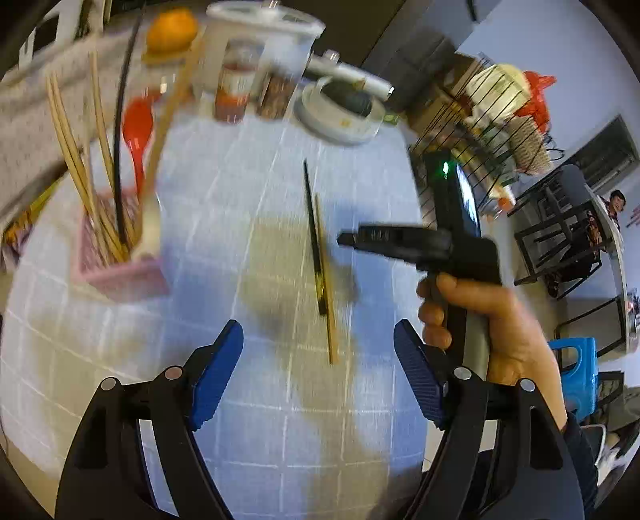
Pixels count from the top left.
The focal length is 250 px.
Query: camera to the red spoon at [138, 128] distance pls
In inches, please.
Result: The red spoon at [138, 128] sits about 4.9 in away.
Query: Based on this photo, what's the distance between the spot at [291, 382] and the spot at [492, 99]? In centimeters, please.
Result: My estimate is 69.2 cm.
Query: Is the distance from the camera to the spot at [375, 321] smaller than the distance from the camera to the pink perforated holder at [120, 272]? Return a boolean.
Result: false
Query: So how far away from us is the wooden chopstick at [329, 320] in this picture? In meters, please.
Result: About 0.288 m.
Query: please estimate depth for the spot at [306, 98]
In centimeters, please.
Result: 38.7 cm or so.
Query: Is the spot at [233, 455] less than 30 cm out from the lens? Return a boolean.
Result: true
